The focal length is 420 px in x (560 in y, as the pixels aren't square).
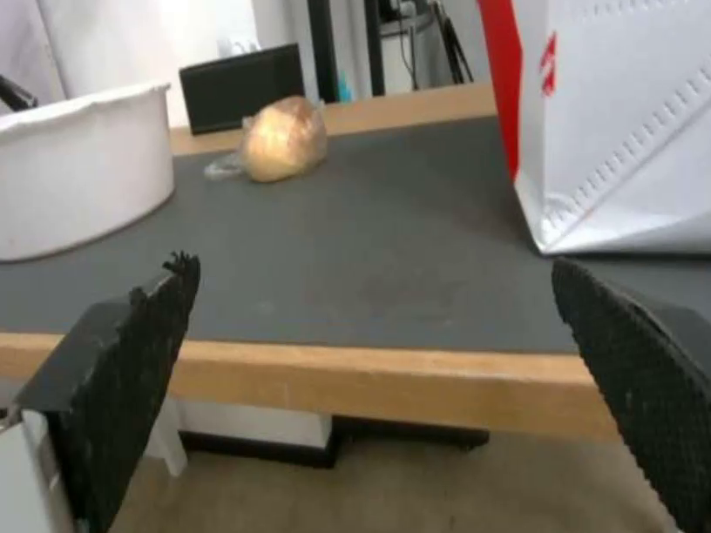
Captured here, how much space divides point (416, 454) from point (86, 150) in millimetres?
1043

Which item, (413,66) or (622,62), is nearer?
(622,62)

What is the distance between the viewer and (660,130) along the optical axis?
0.228 m

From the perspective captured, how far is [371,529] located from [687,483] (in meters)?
1.085

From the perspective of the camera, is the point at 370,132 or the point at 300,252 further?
the point at 370,132

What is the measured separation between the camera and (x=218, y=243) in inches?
15.01

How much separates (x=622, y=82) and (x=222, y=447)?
1330mm

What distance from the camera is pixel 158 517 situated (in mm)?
1195

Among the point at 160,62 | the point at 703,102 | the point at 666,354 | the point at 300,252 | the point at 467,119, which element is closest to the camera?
the point at 666,354

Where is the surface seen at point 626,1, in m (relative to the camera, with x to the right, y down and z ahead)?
(0.137, -0.101, 0.218)

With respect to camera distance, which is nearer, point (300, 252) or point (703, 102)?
point (703, 102)

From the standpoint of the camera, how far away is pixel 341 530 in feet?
3.501

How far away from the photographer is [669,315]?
90mm

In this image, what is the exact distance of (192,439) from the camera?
1.355 metres

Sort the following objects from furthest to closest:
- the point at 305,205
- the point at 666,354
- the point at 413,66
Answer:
the point at 413,66, the point at 305,205, the point at 666,354

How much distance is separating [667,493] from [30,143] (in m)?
0.449

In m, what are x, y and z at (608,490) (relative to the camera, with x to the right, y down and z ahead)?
(0.615, 0.410, 1.039)

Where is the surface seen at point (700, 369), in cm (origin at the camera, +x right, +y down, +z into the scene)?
(6.2, 1.4, 7.7)

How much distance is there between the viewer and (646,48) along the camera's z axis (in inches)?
8.66

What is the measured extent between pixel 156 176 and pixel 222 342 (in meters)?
0.251

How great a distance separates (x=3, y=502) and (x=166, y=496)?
4.532ft

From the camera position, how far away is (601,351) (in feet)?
0.341

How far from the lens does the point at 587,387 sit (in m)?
0.208
